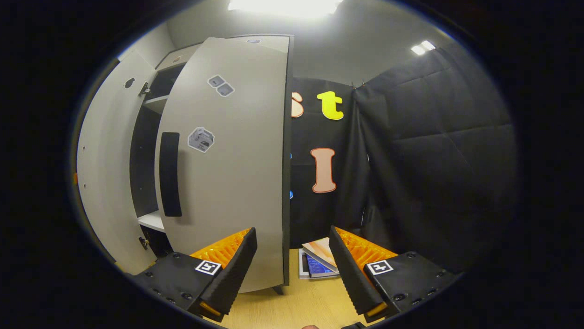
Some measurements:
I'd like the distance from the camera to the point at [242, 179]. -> 26.3 cm.
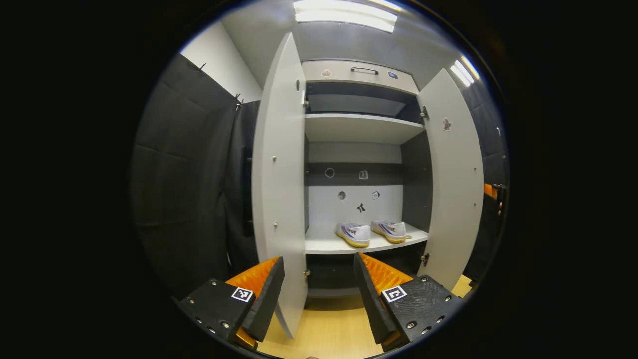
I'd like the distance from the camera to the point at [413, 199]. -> 63.7 cm.
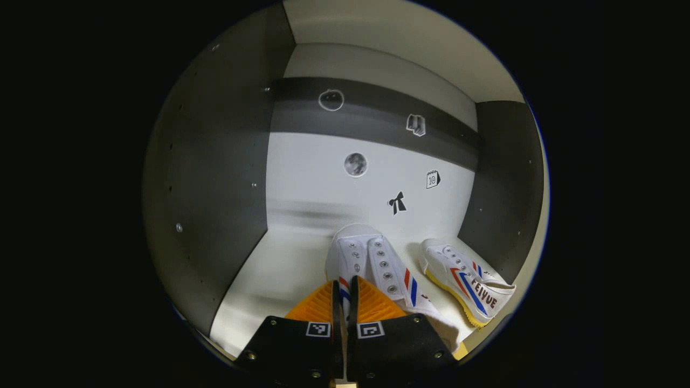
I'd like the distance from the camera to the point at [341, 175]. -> 28.5 cm.
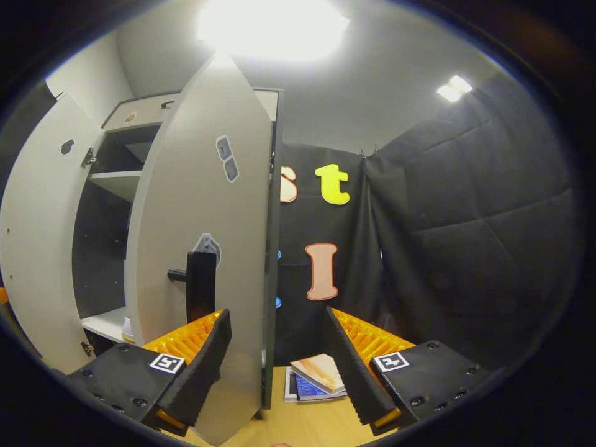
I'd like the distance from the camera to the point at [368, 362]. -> 7.1 cm.
